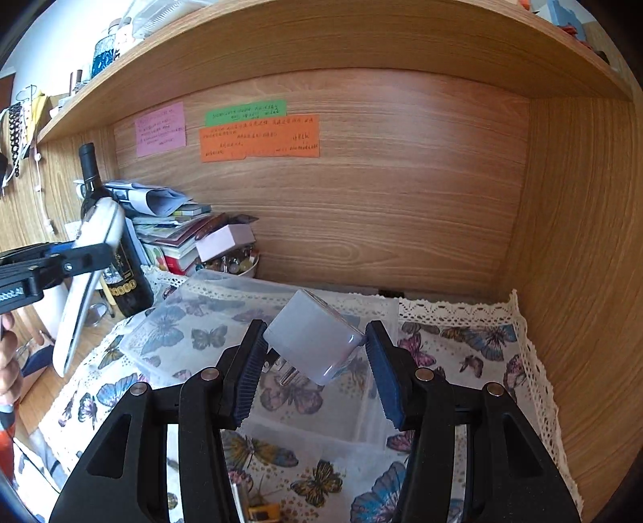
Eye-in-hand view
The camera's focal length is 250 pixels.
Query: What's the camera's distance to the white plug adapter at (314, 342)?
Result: 10.3 cm
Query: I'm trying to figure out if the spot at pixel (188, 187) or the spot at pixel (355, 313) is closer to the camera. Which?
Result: the spot at pixel (355, 313)
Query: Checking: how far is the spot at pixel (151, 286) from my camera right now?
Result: 37.2 cm
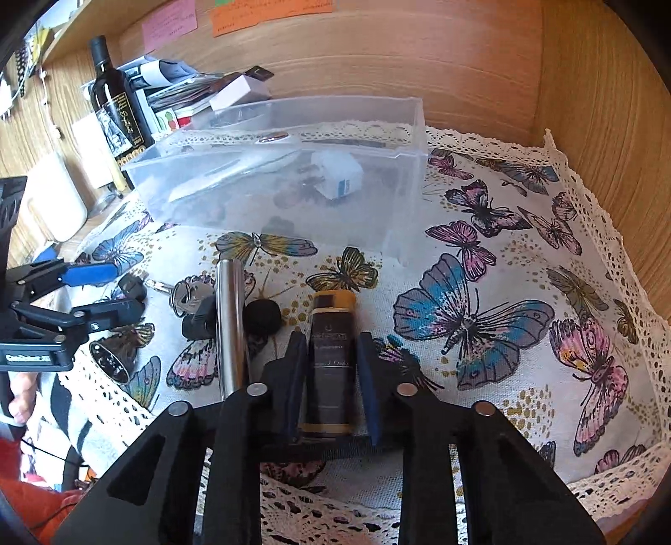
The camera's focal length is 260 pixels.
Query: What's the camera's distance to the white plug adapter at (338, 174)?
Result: 13.0 cm
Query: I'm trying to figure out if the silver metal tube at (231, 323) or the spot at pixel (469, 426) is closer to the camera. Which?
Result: the spot at pixel (469, 426)
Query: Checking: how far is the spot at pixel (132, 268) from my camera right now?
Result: 18.4 cm
